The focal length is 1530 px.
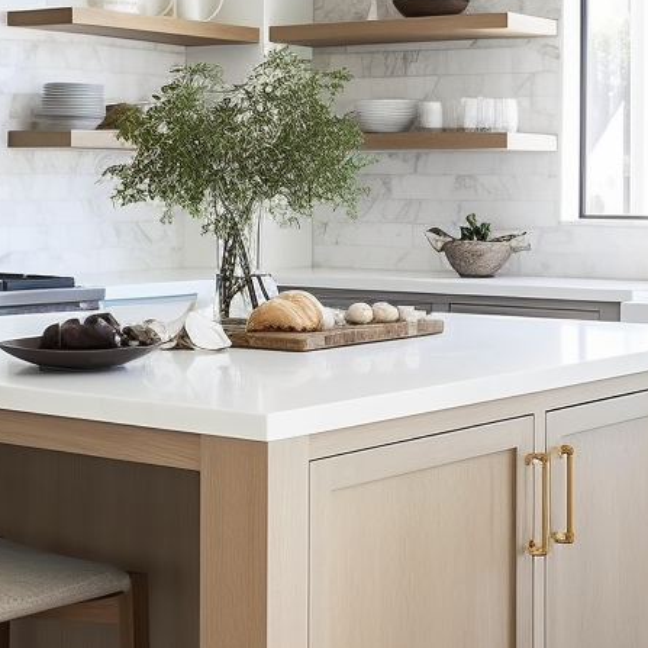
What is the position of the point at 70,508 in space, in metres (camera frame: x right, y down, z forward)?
(-0.42, 0.31, 2.64)

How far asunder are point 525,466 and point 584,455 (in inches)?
8.0

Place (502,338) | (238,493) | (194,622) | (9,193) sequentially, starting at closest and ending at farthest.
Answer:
1. (238,493)
2. (194,622)
3. (502,338)
4. (9,193)

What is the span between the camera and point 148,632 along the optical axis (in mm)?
2525

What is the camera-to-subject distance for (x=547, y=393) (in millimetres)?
2553

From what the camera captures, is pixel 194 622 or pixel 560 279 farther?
pixel 560 279

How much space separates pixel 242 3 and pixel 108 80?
67 cm

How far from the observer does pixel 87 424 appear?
2222 millimetres

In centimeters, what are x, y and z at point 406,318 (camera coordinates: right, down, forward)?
(16, -1, 300)

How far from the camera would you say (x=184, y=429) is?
2.09m

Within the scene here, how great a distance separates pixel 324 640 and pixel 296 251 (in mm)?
4578

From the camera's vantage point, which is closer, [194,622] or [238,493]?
[238,493]

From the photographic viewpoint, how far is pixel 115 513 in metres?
2.58

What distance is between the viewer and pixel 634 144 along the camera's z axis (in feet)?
19.6

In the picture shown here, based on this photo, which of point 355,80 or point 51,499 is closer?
point 51,499

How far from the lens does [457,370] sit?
2460 millimetres

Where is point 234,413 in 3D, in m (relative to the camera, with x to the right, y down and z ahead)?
(-0.12, 0.12, 2.02)

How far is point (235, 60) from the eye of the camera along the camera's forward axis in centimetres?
641

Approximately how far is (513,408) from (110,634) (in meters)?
0.76

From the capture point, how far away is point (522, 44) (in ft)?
19.8

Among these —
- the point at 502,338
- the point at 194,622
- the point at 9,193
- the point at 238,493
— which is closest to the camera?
the point at 238,493

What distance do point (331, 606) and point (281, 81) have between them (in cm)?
110

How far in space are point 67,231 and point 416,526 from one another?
3.89m
